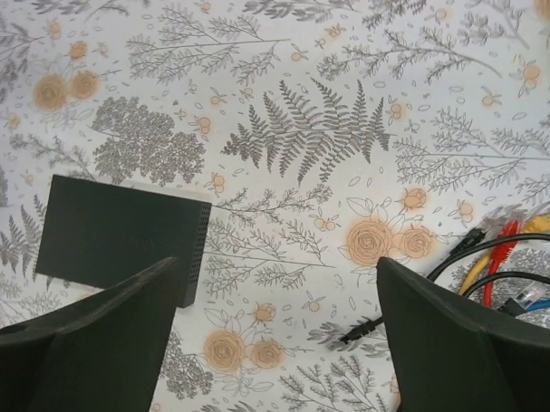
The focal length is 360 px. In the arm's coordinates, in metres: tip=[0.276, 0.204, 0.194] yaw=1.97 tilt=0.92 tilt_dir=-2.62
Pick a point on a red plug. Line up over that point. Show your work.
Red plug: at (501, 253)
Spot straight below the gripper: (313, 250)
Gap right in the image: about 0.157 m
Gap up in the image: about -0.001 m
Image right, in the arm's axes = (cos(yaw), sin(yaw)) = (cos(1.97), sin(1.97)) = (-0.389, 0.921)
Image up, in the arm's axes = (-sin(yaw), cos(yaw)) = (-0.921, -0.389)
Move = gap right * image right + gap up * image up = 0.157 * (-0.389, 0.921) + (-0.001) * (-0.921, -0.389) = (-0.060, 0.145) m
Goal = tip + move = (0.276, 0.204) + (-0.060, 0.145) = (0.216, 0.349) m
Distance to move = sqrt((-0.060)^2 + 0.145^2) = 0.157 m
Lined up before moving (within 0.02 m)? 0.157 >= 0.02, so no
